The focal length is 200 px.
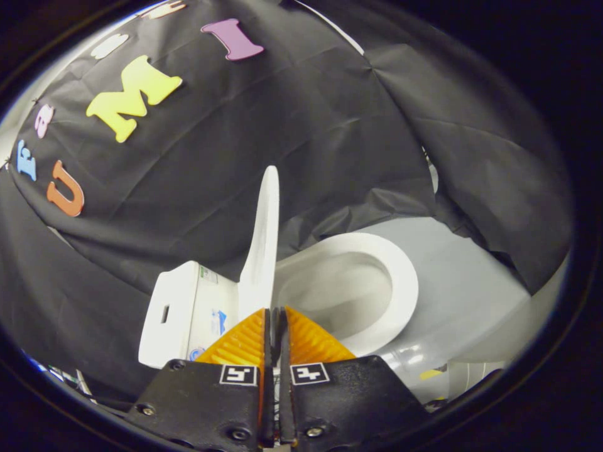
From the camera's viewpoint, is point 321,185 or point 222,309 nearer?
point 222,309

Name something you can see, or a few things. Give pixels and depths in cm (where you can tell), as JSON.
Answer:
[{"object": "seat", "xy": [398, 294], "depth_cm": 33.9}, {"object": "tank", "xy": [178, 311], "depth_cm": 36.7}, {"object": "toilet lid", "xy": [262, 245]}]

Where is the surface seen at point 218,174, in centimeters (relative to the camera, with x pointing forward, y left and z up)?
(81.1, 35.7, 26.1)

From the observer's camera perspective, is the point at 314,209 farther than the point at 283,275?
Yes

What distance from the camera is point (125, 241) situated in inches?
31.96

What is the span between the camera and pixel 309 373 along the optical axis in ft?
0.207

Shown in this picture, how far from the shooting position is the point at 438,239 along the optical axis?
820mm

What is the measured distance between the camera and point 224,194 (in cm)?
87.9

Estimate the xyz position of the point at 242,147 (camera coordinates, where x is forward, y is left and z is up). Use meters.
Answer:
(0.767, 0.240, 0.381)

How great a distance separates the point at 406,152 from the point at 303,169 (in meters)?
0.523

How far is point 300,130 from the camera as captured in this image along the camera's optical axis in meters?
0.794

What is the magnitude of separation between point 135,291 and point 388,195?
1.675m

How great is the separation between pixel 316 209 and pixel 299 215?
0.333 ft

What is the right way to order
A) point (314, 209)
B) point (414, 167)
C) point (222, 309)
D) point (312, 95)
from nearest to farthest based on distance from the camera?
point (222, 309) < point (312, 95) < point (414, 167) < point (314, 209)

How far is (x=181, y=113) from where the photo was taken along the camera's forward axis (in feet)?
1.860

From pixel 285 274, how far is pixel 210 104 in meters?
0.765

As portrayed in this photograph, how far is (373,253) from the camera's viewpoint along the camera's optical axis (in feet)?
1.410

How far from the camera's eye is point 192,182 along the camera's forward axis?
790 mm
